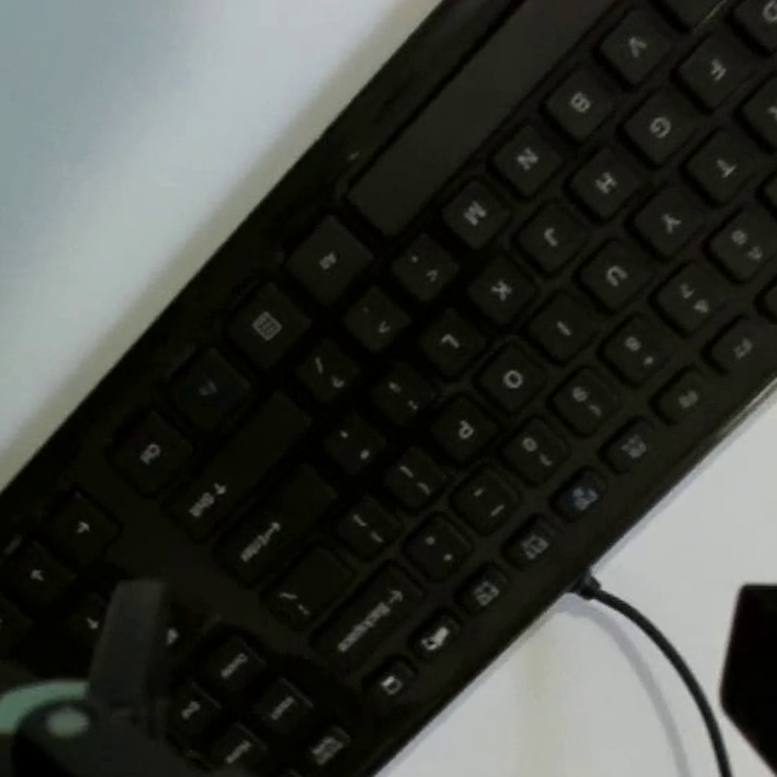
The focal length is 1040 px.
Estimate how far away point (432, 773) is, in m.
0.33
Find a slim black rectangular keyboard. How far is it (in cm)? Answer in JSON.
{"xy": [625, 182], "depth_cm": 27.3}
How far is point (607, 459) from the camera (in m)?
0.29
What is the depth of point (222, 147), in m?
0.29
